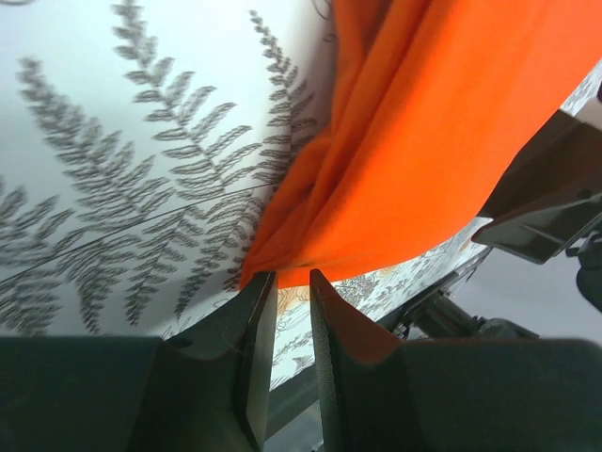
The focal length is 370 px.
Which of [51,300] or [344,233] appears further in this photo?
[344,233]

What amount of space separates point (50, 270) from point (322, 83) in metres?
0.088

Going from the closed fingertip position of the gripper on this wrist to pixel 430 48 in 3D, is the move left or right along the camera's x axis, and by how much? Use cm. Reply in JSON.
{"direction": "right", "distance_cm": 3.3}

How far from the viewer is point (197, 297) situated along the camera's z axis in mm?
134

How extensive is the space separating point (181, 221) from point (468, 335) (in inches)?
19.51

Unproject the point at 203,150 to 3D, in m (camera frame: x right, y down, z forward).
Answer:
(-0.023, -0.020, 0.095)

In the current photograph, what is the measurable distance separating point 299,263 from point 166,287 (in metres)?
0.046

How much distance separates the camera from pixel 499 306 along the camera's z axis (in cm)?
77.1

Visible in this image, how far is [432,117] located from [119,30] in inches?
3.35

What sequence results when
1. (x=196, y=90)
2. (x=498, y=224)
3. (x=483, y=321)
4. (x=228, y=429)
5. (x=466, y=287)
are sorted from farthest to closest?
(x=466, y=287)
(x=483, y=321)
(x=498, y=224)
(x=196, y=90)
(x=228, y=429)

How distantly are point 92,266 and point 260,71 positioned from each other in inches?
2.56

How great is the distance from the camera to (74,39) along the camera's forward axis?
0.062m

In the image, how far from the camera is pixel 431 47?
85 mm

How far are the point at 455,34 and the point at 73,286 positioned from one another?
4.42 inches

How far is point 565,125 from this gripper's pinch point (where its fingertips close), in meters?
0.273

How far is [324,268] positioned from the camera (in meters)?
0.157

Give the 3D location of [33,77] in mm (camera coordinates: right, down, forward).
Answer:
(-44, -25, 61)

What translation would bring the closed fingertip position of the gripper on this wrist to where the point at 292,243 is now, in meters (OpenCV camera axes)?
(0.001, -0.013, -0.020)

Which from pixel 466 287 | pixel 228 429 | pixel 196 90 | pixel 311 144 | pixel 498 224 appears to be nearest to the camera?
pixel 228 429

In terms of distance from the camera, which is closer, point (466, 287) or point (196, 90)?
point (196, 90)

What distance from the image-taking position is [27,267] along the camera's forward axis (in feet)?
0.266

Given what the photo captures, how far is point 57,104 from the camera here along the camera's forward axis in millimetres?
66

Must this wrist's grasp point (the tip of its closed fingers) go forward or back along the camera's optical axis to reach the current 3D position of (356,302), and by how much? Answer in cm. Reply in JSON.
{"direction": "forward", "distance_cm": 14.1}

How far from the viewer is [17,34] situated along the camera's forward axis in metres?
0.057

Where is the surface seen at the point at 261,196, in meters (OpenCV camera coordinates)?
(-0.011, -0.011, 0.124)

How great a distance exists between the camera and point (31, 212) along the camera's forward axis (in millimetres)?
74

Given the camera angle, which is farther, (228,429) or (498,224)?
(498,224)
